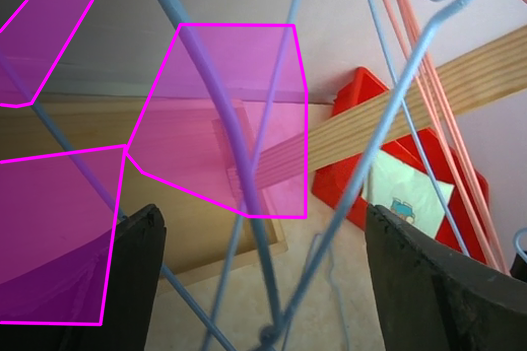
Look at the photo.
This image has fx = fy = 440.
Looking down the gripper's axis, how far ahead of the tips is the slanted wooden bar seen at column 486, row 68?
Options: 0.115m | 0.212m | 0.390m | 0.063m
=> 0.212m
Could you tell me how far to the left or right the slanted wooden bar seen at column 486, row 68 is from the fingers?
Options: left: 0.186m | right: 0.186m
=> right: 0.186m
